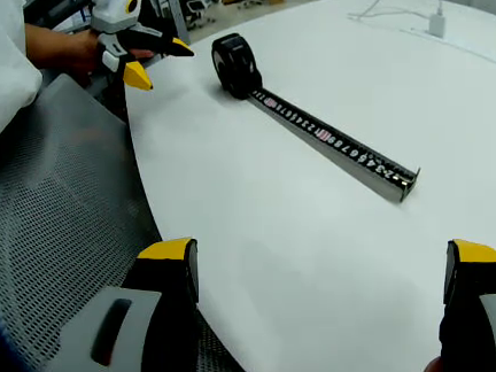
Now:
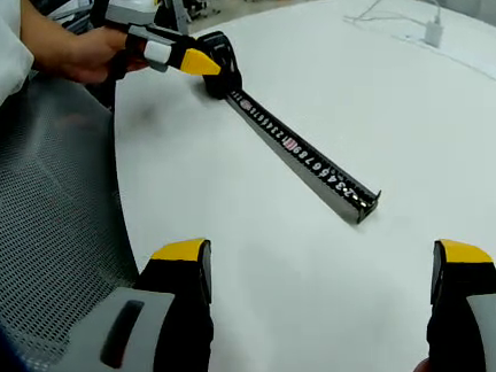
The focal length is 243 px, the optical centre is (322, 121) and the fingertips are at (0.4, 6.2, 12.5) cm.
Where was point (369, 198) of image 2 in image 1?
[409, 177]
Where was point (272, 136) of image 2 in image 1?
[304, 129]
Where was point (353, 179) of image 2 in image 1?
[391, 161]
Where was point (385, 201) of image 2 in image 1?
[421, 179]
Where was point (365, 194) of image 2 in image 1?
[405, 174]
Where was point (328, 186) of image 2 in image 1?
[369, 170]
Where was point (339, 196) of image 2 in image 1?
[380, 178]
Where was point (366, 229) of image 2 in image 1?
[408, 206]
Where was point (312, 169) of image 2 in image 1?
[350, 156]
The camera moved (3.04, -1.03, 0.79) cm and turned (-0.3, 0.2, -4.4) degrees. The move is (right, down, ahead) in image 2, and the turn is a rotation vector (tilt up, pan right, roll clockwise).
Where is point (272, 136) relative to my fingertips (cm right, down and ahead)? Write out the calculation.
Match in image 1: (304, 129)
Lens distortion: small
With the camera's turn undone = (304, 129) rotated by (0.3, -0.2, 4.4) degrees = (303, 126)
Parallax in x = 303 - 272 = 31 px
Pixels from centre = 303 - 322 = -19 px
Depth = (focal length × move right - pixels from centre × move ahead) / parallax = (243 × 3.04 - (-19) × 0.79) / 31 = (738.72 - (-15.01)) / 31 = 753.73 / 31 = 24.3 cm
Right of the camera = (x - centre x) × depth / focal length = (272 - 322) × 24.3 / 243 = -5.0 cm
Down from the camera = (y - centre y) × depth / focal length = (136 - 121) × 24.3 / 243 = 1.5 cm
From the fingertips = (right, down, depth) - fingertips = (-5.0, 1.5, 24.3) - (0.4, 6.2, 12.5) = (-5.4, -4.7, 11.8) cm
If I closed now, would that point be between the fingertips? no
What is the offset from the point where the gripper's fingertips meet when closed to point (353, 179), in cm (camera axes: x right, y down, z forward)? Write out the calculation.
Match in image 1: (391, 161)
Lens distortion: small
With the camera's turn undone = (391, 161) rotated by (0.3, -0.2, 4.4) degrees = (387, 165)
Parallax in x = 387 - 353 = 34 px
Pixels from centre = 387 - 322 = 65 px
Depth = (focal length × move right - pixels from centre × move ahead) / parallax = (243 × 3.04 - 65 × 0.79) / 34 = (738.72 - 51.35) / 34 = 687.37 / 34 = 20.2 cm
Right of the camera ≈ 2.6 cm
Down from the camera ≈ 5.0 cm
From the fingertips = (right, down, depth) - fingertips = (2.6, 5.0, 20.2) - (0.4, 6.2, 12.5) = (2.2, -1.2, 7.7) cm
If I closed now, would that point be between the fingertips? no
